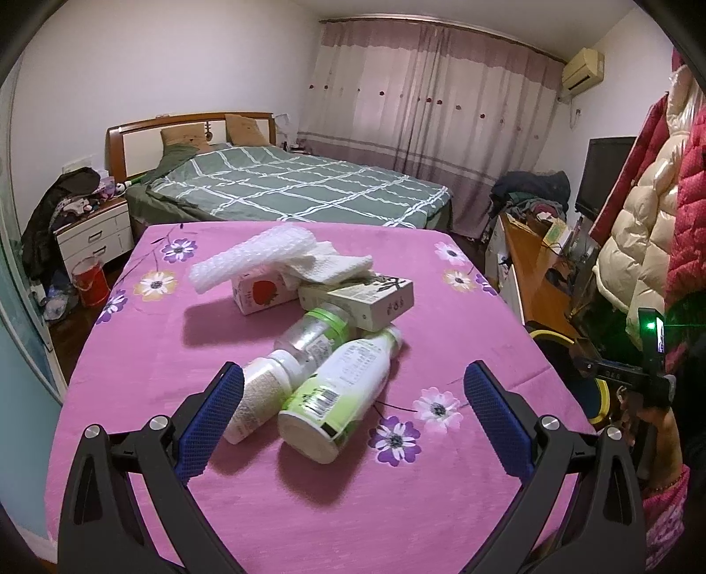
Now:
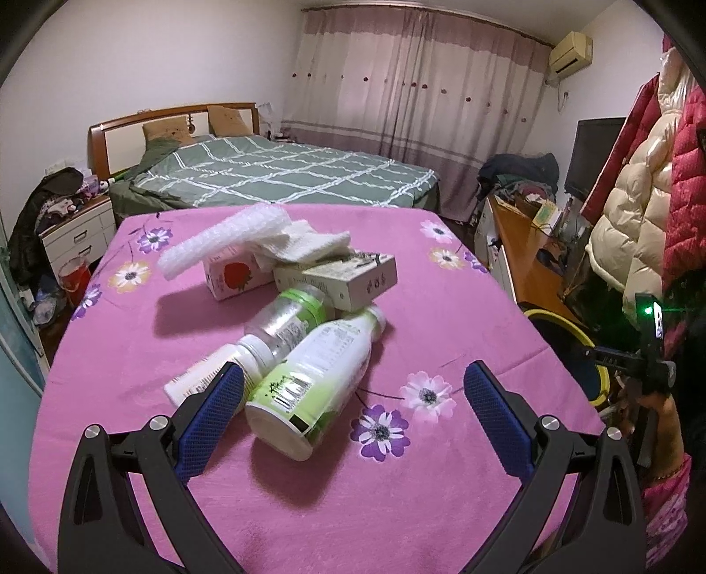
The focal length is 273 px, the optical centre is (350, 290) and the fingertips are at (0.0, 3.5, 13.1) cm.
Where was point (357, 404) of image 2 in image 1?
[375, 415]
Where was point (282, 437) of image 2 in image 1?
[311, 442]
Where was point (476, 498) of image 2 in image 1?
[480, 501]
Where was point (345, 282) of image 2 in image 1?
[368, 305]
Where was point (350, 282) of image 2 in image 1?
[373, 305]
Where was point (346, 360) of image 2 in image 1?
[369, 376]
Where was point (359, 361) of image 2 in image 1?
[380, 376]
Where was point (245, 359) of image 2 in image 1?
[277, 372]
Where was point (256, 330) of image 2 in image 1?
[286, 345]
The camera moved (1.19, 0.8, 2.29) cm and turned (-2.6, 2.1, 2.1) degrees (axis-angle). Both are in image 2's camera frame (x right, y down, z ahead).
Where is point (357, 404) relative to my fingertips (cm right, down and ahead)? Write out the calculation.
Same point in image 1: (375, 415)
Lens distortion: too large to triangulate
Depth by eye ≈ 20.3 cm
Right of the camera ≈ 0.5 cm
Down from the camera ≈ 9.0 cm
From the fingertips = (right, down, depth) - fingertips = (0.5, 9.0, 20.3) - (0.0, 3.5, 13.1) = (0.5, 5.5, 7.2) cm
Would closing now pinch that exact spot? no
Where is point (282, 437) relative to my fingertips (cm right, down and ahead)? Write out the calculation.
Same point in image 1: (311, 442)
Lens distortion: too large to triangulate
Depth by eye ≈ 13.8 cm
Right of the camera ≈ -3.9 cm
Down from the camera ≈ 8.5 cm
From the fingertips = (right, down, depth) - fingertips = (-3.9, 8.5, 13.8) - (0.0, 3.5, 13.1) = (-3.9, 5.0, 0.7) cm
Would closing now pinch that exact spot? no
